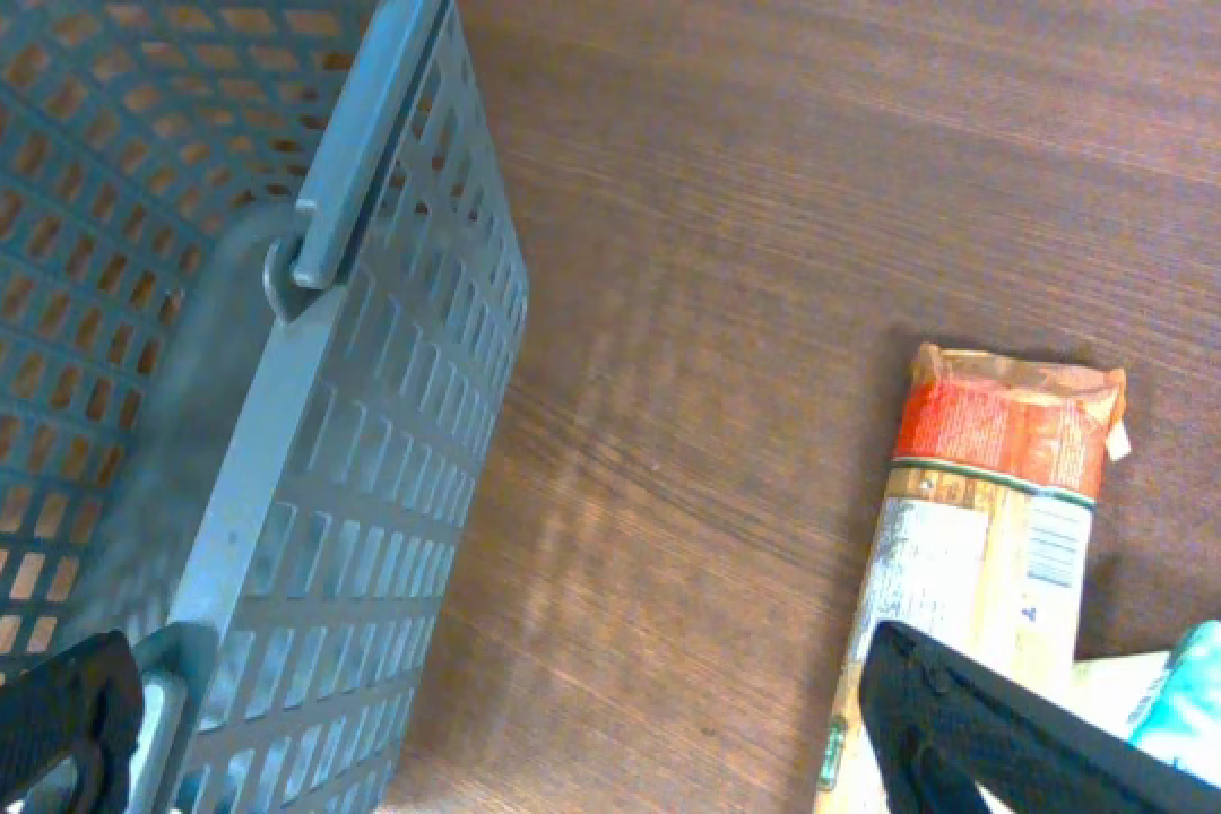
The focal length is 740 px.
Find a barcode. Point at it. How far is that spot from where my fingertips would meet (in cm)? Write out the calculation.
Where the fingertips would meet: pixel (499, 668), depth ≈ 9.5 cm
Barcode: pixel (1059, 521), depth ≈ 32.8 cm
Ahead = object depth - fingertip depth = 32.8 - 9.5 = 23.3 cm
Right of the fingertips ≈ 25.0 cm
Down from the fingertips ≈ 1.7 cm
Total distance = √(ahead² + right² + down²) = √(23.3² + 25.0² + 1.7²) = 34.2 cm
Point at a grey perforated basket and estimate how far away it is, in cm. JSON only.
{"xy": [93, 453], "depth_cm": 44.2}
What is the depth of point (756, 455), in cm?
40.4
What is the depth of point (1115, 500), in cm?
35.3
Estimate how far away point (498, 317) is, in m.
0.36
